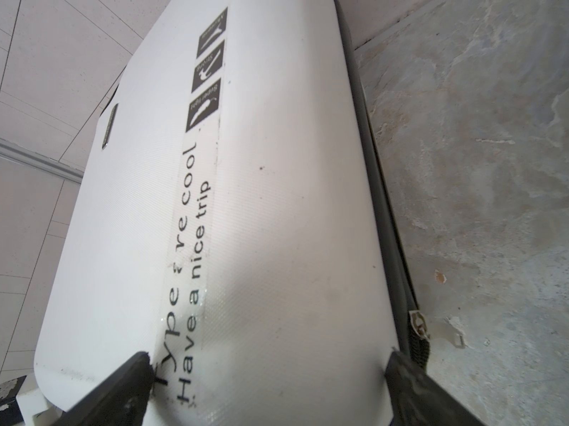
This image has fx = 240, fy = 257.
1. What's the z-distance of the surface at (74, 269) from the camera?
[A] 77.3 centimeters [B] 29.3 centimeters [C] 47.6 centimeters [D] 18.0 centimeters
[D] 18.0 centimeters
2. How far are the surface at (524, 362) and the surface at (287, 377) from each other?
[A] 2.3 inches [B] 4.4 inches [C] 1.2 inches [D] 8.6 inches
[D] 8.6 inches
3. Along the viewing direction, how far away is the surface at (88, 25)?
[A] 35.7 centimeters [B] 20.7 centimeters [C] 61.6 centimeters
[A] 35.7 centimeters
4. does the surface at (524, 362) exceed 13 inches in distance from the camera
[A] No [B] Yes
[A] No
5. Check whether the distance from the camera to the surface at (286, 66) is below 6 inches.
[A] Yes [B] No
[A] Yes
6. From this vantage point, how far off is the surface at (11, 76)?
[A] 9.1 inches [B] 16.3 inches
[B] 16.3 inches
